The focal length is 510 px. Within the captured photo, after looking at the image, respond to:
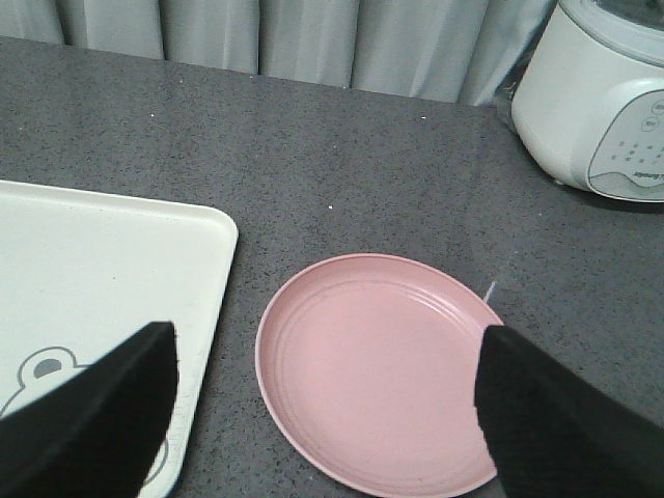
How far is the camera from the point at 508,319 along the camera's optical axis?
1.473 ft

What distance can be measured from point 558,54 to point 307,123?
29.2 cm

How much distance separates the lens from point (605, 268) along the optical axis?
0.518m

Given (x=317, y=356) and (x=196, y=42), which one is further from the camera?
(x=196, y=42)

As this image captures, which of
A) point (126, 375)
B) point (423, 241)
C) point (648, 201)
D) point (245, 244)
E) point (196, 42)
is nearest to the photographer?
point (126, 375)

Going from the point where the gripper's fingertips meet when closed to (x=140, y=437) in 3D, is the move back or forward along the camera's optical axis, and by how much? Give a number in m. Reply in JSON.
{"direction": "back", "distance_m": 0.023}

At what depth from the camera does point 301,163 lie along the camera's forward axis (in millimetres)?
574

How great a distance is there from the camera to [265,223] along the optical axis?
0.491 meters

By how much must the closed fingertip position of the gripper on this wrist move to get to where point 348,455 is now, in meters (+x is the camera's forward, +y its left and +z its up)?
(0.211, -0.011, -0.113)

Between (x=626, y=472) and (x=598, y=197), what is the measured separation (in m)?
0.612

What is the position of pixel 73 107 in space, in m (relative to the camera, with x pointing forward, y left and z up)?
(0.589, 0.293, 0.143)

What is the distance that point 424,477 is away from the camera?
32.5 centimetres

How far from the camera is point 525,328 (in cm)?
44.4

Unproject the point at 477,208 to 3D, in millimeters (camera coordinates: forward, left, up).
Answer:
(560, -159, 27)

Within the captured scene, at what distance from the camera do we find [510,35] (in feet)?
2.198

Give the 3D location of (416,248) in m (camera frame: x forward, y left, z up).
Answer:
(0.496, -0.082, -0.015)

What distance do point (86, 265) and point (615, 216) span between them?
54.6 centimetres

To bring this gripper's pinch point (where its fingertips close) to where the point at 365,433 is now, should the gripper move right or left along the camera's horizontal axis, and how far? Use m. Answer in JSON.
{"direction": "right", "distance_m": 0.023}

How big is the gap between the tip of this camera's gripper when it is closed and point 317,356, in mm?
272

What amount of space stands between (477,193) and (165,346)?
1.696 ft

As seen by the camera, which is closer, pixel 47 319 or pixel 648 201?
pixel 47 319

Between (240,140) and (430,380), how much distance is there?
13.66 inches

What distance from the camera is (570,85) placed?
1.796ft

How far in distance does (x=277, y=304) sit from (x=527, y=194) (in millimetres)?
348

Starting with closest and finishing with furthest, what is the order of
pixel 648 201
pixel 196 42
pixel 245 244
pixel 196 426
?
pixel 196 426 < pixel 245 244 < pixel 648 201 < pixel 196 42

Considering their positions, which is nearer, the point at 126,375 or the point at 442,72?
the point at 126,375

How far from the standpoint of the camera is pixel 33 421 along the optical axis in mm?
75
